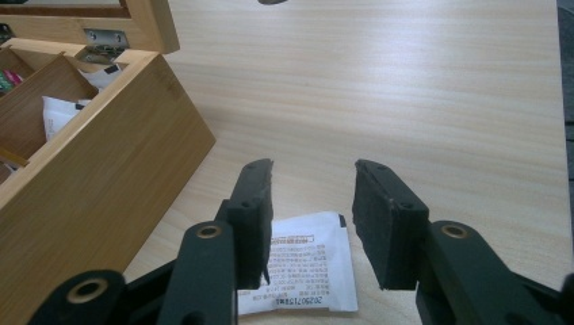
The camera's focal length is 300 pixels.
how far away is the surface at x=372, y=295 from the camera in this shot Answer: 0.133 m
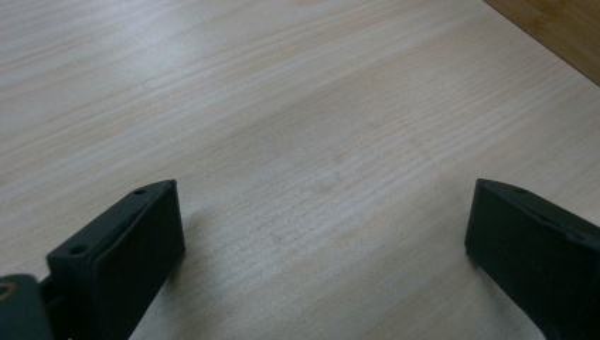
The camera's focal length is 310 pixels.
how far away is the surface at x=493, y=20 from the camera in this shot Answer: 0.148 m
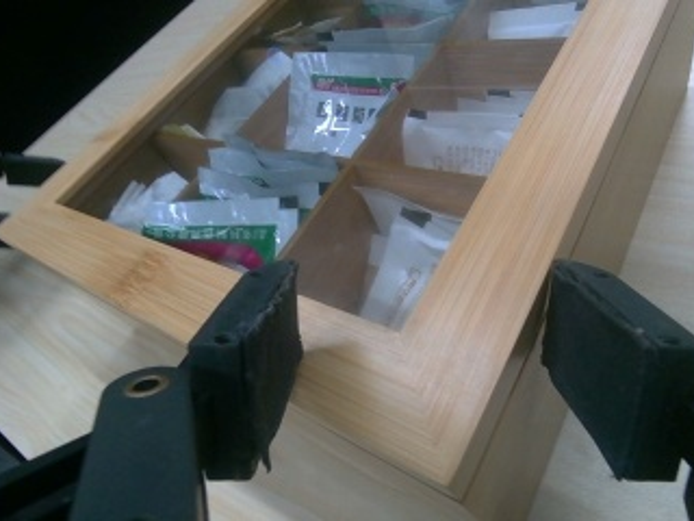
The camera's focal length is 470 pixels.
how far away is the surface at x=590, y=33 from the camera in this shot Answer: 0.137 m
